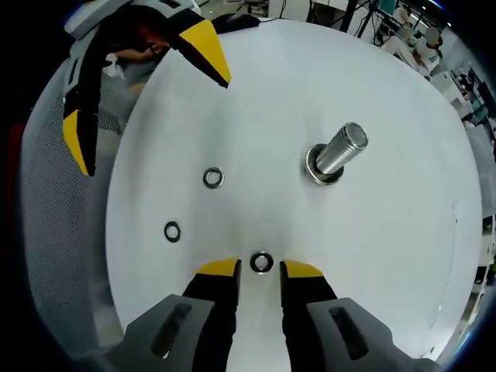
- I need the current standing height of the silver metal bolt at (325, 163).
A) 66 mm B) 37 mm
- A)
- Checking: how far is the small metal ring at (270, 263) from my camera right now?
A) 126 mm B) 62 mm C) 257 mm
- A)
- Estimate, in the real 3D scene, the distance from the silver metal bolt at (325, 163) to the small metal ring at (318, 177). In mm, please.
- 15 mm.
